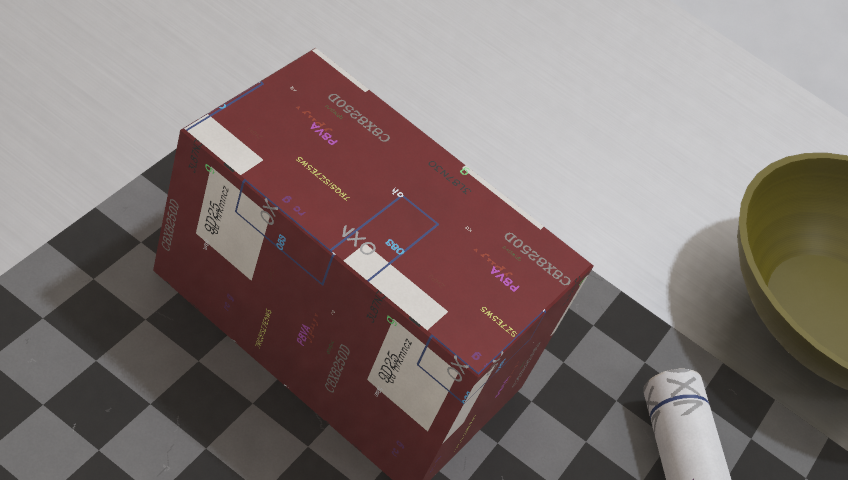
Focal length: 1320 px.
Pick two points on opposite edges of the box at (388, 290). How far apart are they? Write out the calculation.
True size ~ 14.3 cm
Edge pixels: (182, 129), (517, 391)
Size in pixels = sqrt((517 - 182)**2 + (391 - 129)**2) = 425 px
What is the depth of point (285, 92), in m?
0.422
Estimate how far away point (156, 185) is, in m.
0.477
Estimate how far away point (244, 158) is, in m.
0.399
